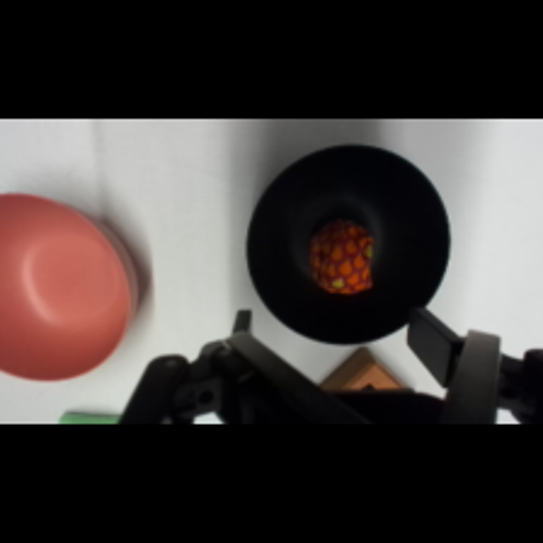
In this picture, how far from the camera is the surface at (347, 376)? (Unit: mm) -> About 320 millimetres.
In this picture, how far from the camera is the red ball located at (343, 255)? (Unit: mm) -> About 281 millimetres.
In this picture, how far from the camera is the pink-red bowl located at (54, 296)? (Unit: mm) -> About 323 millimetres.
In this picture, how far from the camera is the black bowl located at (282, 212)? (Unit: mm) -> About 296 millimetres.
